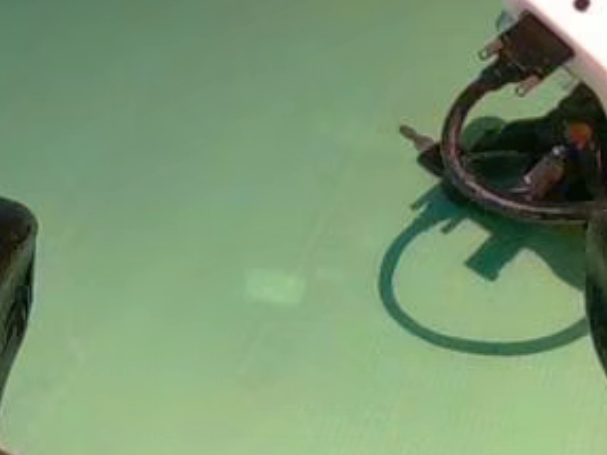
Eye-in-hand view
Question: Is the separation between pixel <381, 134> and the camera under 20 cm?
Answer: no

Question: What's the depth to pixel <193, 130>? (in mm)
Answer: Maybe 425 mm.

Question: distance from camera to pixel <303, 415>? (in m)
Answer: Roughly 0.329 m.

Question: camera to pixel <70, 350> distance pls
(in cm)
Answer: It's about 34.9 cm away.

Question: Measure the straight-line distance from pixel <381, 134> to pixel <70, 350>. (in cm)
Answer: 17.6 cm or so.

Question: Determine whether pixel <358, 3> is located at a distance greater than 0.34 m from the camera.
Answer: yes

